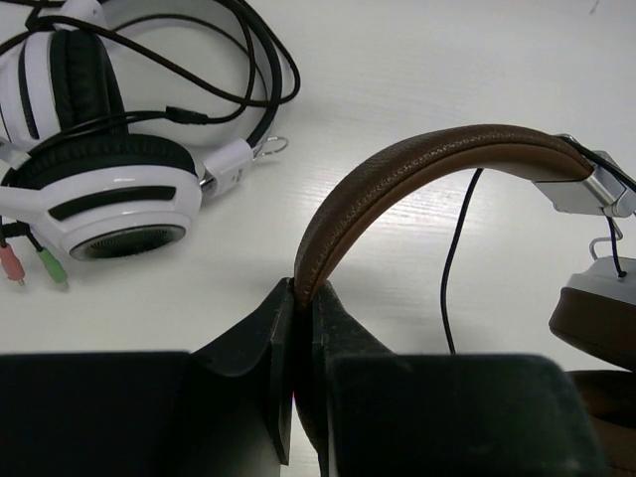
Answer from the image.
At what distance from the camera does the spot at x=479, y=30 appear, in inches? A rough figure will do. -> About 14 in from the camera.
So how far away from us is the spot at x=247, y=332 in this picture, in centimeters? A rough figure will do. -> It's roughly 9 cm from the lens.
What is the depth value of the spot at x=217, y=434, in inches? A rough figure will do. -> It's roughly 2 in from the lens.
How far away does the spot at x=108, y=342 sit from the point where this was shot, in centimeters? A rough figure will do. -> Approximately 28 cm.
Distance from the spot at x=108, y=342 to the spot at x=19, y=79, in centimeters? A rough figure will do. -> approx 17 cm
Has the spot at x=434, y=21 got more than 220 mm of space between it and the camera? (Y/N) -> Y
